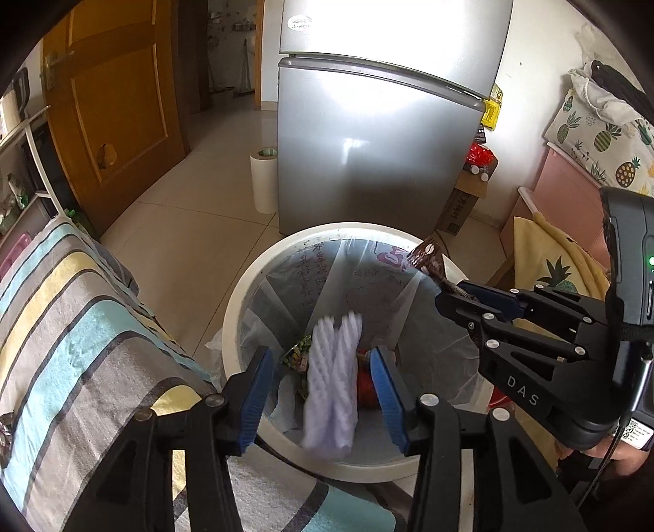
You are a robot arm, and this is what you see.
Need depth of the point at (352, 112) from the camera. In centimeters, please.
=> Approx. 46.5 cm
How far back from the lens is the white trash bin located at (245, 287)? In centimeters, please.
=> Approx. 20.9 cm
Taking the point at (483, 359) as the closer one, how much farther is the point at (230, 224)? In centimeters, please.
=> Approx. 82.9 cm
Which one is closer to the lens, the point at (262, 94) or the point at (169, 189), in this image?
=> The point at (169, 189)
Camera distance of the point at (200, 227)? In centimeters, please.
=> Approx. 91.2 cm
Depth reading at the point at (133, 182)? In centimeters, please.
=> Approx. 94.4 cm
How long would a straight line from the white trash bin located at (245, 287) to the point at (200, 227) be? In centimeters, please.
=> Approx. 86.0 cm
